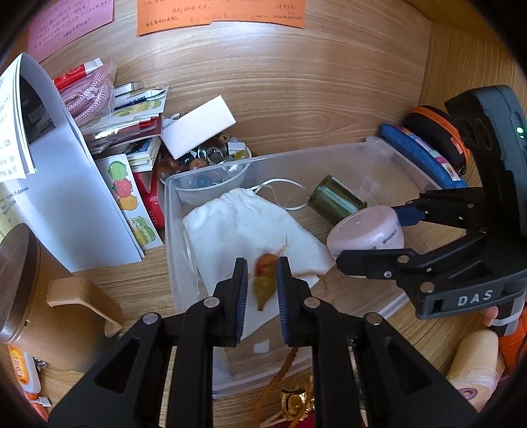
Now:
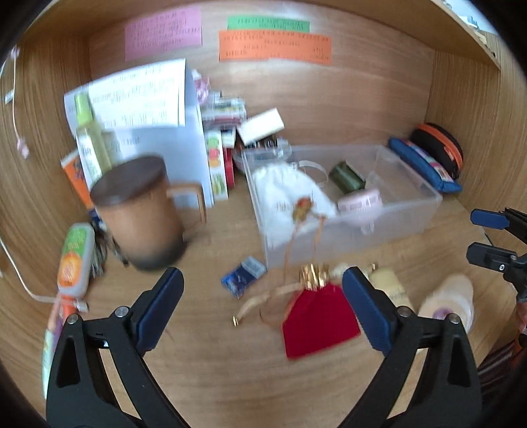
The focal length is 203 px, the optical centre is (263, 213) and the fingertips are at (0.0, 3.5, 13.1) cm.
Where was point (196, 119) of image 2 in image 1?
[77, 143]
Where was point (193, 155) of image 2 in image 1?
[93, 195]
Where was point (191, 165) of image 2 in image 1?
[96, 208]
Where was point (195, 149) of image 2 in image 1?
[92, 187]
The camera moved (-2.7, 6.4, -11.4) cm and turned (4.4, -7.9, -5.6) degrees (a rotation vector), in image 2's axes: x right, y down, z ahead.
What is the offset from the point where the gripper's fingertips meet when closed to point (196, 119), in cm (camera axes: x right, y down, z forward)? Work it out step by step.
In image 1: (77, 143)
Lens distortion: too large to triangulate
Estimated depth ≈ 22.1 cm
Right of the camera ≈ -8.2 cm
Down from the camera ≈ -11.6 cm
Offset = (right, down, depth) - fingertips = (-8.2, -11.6, 22.1) - (0.0, 3.5, 13.1) = (-8.2, -15.1, 9.0) cm
Between the fingers? no
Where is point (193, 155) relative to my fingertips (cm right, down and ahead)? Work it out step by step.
In image 1: (93, 195)
Lens distortion: too large to triangulate
Estimated depth ≈ 25.9 cm
Right of the camera ≈ -9.6 cm
Down from the camera ≈ -8.0 cm
Offset = (right, down, depth) - fingertips = (-9.6, -8.0, 25.9) - (0.0, 3.5, 13.1) = (-9.6, -11.5, 12.8) cm
Between the fingers? no
